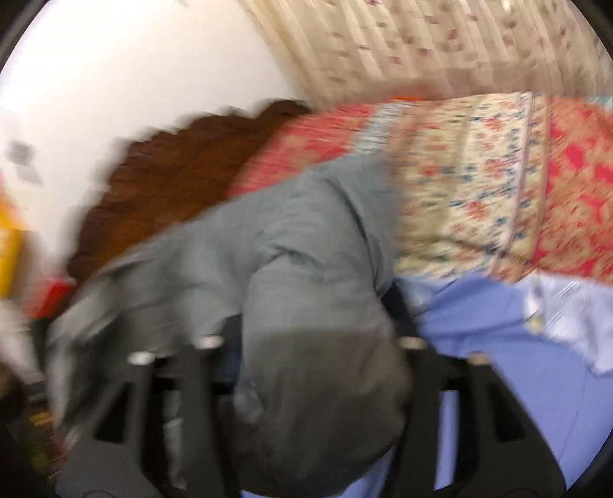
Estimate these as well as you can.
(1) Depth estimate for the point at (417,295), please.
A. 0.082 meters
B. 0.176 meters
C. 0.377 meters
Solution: C
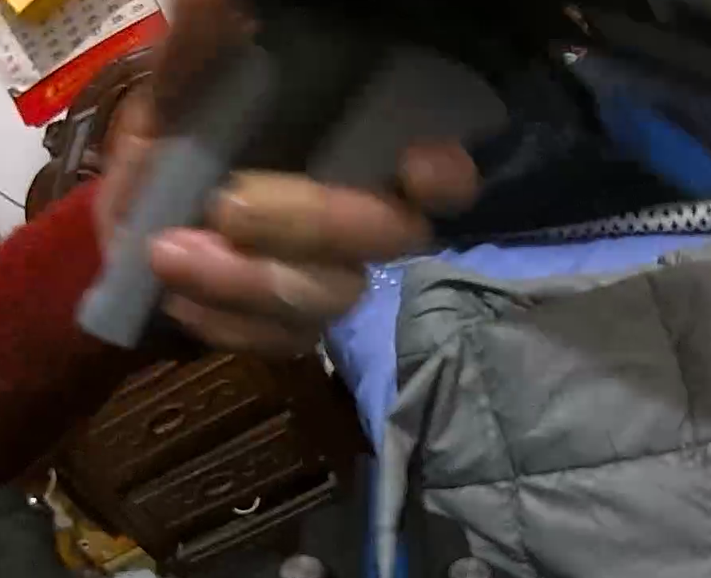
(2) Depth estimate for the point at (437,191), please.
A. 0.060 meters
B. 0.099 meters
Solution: B
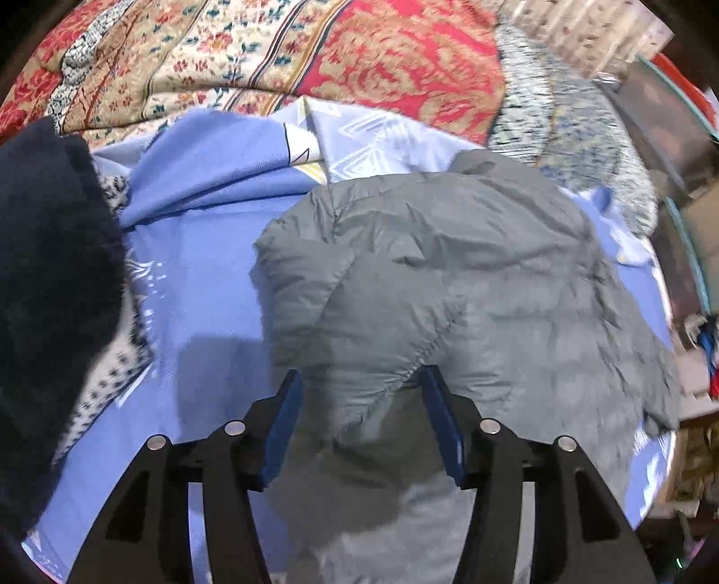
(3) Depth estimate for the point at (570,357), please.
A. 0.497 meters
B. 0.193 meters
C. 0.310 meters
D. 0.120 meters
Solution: B
